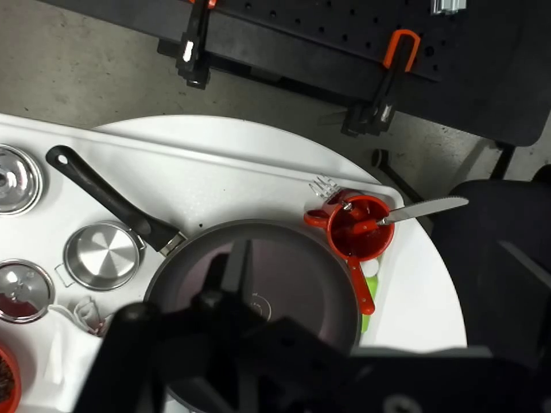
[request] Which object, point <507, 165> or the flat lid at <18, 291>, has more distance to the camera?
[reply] Point <507, 165>, by depth.
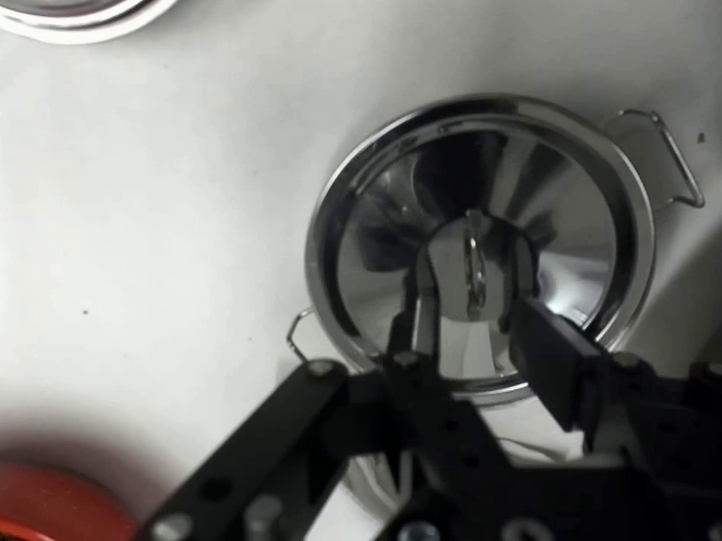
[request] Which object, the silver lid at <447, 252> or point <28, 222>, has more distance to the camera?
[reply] Point <28, 222>, by depth.
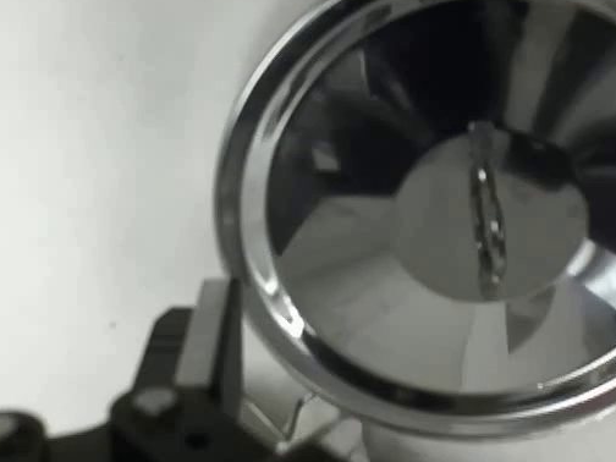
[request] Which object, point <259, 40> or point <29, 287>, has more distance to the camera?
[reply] Point <29, 287>, by depth.
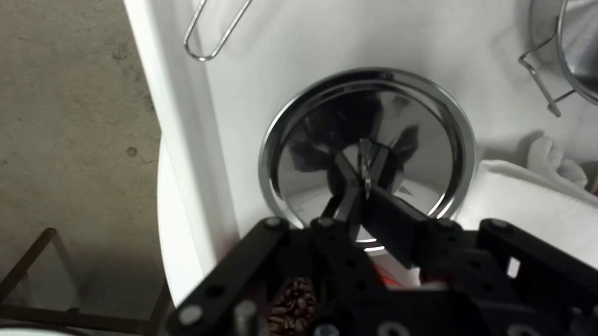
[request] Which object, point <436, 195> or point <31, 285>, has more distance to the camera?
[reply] Point <31, 285>, by depth.
